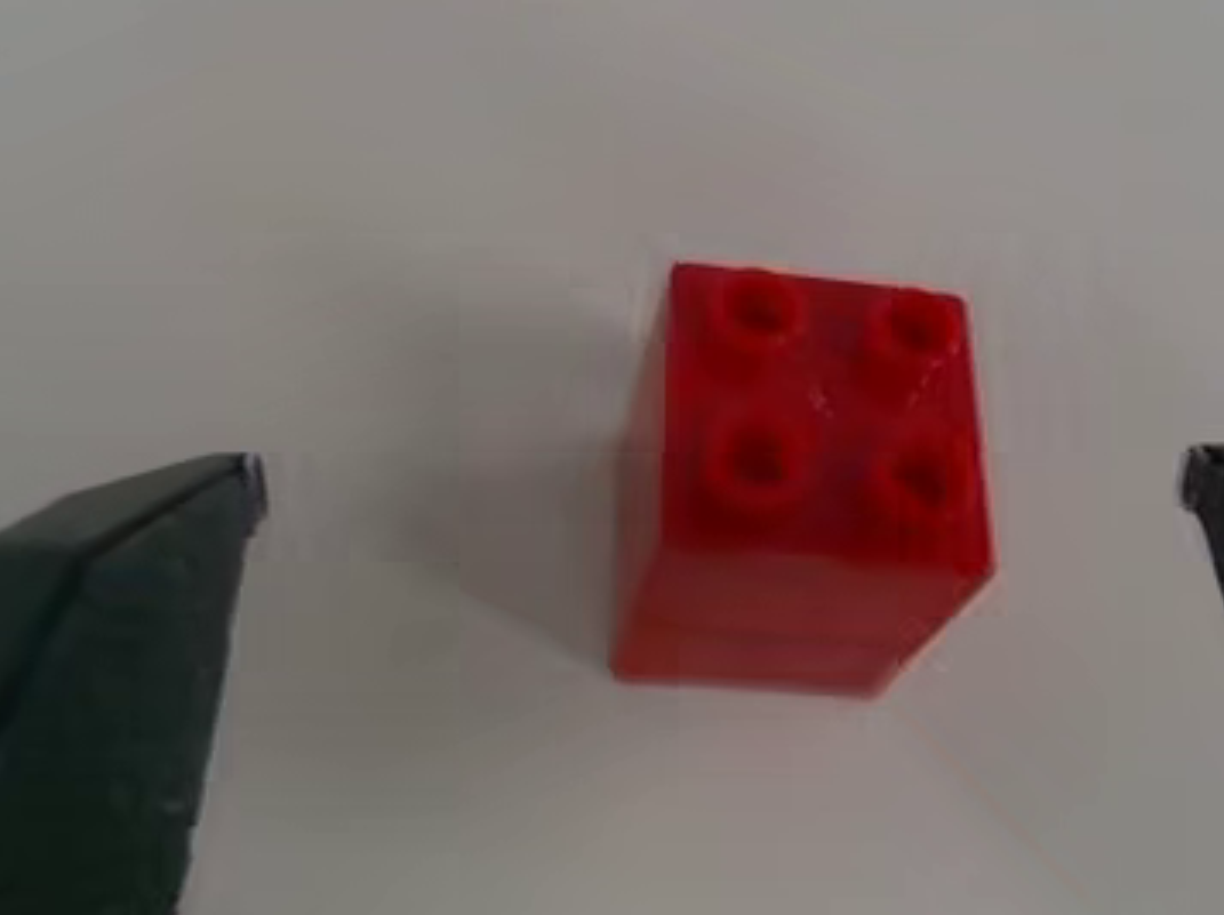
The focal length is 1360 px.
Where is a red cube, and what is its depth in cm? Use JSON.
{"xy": [804, 515], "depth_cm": 12.7}
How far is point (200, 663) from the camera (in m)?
0.088
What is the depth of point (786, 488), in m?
0.126
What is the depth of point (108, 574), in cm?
7.5
